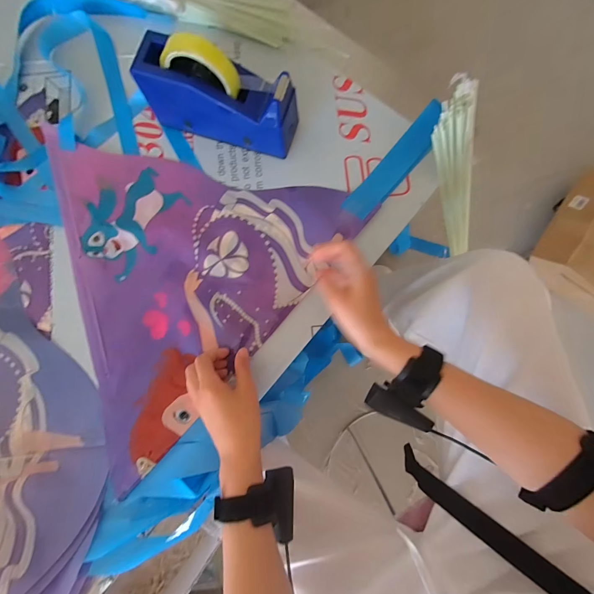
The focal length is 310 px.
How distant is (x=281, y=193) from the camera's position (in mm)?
463

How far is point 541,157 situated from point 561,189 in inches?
4.48

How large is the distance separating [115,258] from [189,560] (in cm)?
48.3

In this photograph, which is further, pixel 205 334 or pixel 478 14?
pixel 478 14

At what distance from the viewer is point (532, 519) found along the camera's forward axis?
0.32 metres

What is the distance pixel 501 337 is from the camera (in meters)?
0.38

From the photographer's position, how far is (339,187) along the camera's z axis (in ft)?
1.50

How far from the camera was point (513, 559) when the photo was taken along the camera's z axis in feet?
1.02

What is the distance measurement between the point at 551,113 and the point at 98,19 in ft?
3.37

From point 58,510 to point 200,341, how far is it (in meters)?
0.27

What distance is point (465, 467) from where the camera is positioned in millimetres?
364

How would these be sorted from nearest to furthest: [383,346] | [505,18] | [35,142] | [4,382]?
[383,346]
[4,382]
[35,142]
[505,18]

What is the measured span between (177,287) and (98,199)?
0.590ft

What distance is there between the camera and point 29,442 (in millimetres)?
417

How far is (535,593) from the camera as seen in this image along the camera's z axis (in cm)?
29.2

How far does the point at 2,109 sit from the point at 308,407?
2.864 feet

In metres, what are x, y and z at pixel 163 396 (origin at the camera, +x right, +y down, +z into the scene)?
(-0.179, 0.134, 0.414)

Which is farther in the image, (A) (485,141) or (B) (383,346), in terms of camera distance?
(A) (485,141)

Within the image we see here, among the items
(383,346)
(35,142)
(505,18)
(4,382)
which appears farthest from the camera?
(505,18)

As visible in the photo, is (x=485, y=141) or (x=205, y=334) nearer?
(x=205, y=334)

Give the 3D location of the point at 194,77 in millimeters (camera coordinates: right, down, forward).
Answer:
(-128, -274, 385)

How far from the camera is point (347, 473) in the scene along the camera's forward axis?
82.0 centimetres

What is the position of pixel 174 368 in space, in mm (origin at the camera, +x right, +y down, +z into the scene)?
(-167, 97, 420)
